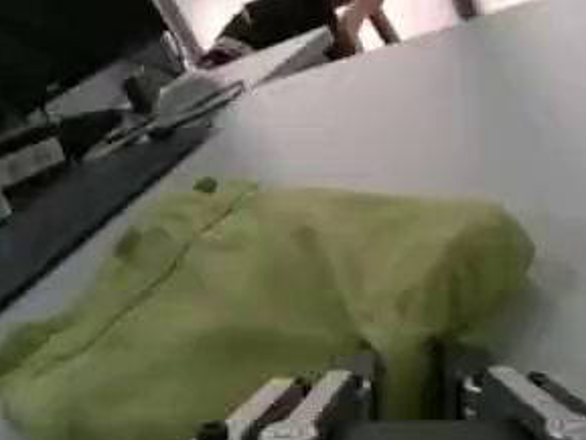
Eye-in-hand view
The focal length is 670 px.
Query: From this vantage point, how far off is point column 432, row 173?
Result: about 36.6 cm
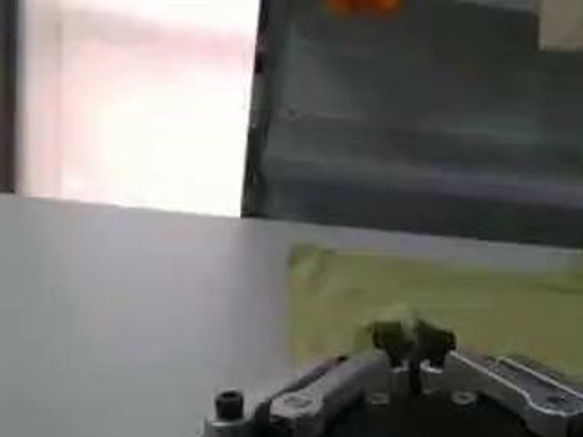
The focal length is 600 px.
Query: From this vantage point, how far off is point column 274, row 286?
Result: about 46.4 cm
